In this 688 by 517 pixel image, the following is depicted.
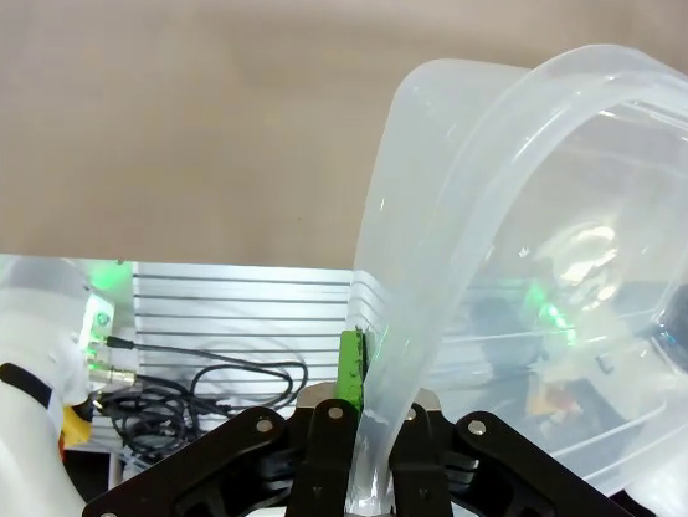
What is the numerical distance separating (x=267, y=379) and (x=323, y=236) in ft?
1.16

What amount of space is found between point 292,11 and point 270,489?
284 mm

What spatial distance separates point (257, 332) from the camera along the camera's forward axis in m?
0.60

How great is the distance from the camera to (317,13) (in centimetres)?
27.8

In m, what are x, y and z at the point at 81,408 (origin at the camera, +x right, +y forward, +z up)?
(-0.386, 0.561, -0.222)

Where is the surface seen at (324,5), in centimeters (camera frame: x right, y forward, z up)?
(-1.3, 27.6, 17.4)

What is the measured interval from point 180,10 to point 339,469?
0.29 metres

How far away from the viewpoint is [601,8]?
12.56 inches

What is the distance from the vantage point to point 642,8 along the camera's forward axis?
32.6 centimetres

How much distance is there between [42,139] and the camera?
0.27 metres

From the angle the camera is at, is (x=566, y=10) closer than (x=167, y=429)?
Yes

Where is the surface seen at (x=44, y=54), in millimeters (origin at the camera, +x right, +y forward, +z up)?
(-206, 238, 140)

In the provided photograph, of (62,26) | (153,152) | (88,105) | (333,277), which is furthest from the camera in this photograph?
(333,277)

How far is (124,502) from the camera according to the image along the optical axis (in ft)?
0.24

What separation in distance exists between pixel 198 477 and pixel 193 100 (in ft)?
0.88

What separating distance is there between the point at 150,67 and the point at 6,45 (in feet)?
0.37

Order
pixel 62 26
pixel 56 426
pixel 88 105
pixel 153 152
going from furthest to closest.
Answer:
pixel 56 426 > pixel 153 152 > pixel 88 105 > pixel 62 26

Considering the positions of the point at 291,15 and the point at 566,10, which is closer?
the point at 291,15

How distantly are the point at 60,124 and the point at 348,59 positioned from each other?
0.21 m

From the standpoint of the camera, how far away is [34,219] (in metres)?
0.30

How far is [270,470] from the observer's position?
9.9 centimetres

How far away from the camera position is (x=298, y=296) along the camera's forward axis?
0.59 m
